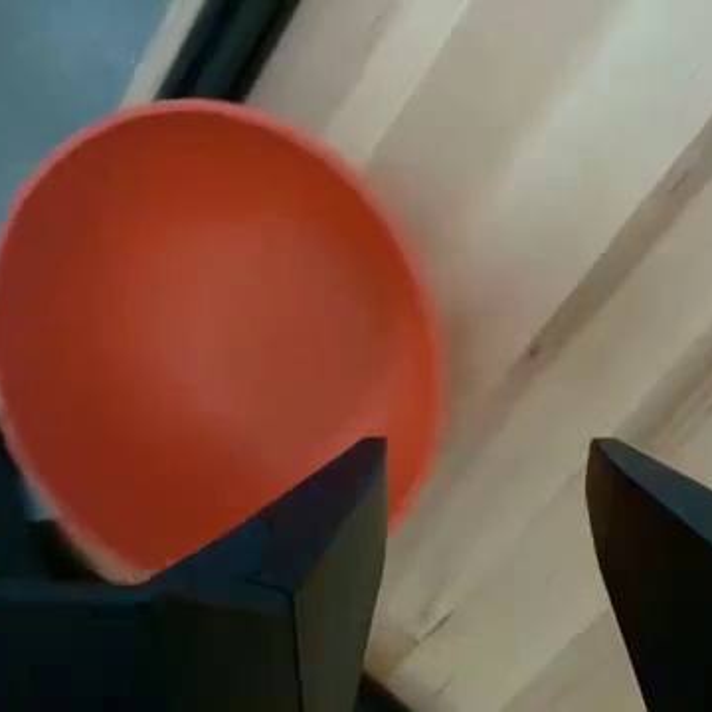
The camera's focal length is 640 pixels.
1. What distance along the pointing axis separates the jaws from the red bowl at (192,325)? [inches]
6.5 in more.
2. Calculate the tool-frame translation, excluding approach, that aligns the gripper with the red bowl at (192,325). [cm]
Move the gripper 11.0 cm to the left and 2.3 cm down.
